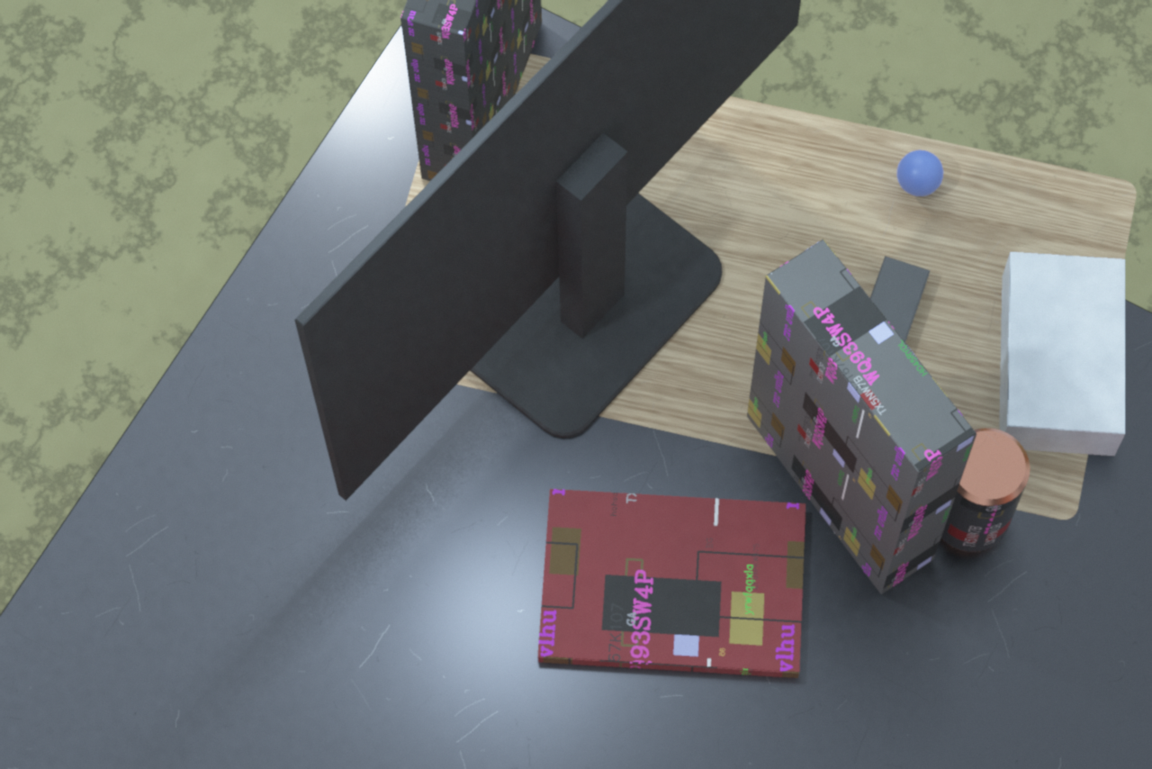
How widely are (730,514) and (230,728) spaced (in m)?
0.446

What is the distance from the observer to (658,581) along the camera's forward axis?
2298 millimetres

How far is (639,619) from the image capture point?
2286 mm

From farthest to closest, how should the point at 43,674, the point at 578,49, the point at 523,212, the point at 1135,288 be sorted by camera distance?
1. the point at 1135,288
2. the point at 43,674
3. the point at 523,212
4. the point at 578,49

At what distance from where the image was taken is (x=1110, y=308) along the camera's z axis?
2346 millimetres

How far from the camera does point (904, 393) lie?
6.764 ft

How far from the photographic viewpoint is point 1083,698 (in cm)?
227.3

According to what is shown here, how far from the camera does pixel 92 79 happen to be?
129.21 inches

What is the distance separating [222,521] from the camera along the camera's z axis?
233.6 centimetres

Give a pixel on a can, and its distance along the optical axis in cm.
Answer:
(987, 492), 221.1 cm

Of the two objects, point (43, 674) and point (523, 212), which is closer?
point (523, 212)

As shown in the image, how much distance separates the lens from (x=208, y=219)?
126.47 inches

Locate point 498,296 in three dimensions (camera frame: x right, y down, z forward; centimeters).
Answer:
(-6.2, -7.0, 221.4)

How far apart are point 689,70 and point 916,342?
1.092ft

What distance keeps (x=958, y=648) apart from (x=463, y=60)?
0.626 m

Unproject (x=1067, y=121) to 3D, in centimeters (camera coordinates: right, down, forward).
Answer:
(57.3, -30.6, 325.2)

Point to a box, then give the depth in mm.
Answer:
[855, 416], 2098 mm

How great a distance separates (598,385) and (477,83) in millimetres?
277

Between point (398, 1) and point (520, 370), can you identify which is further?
point (398, 1)
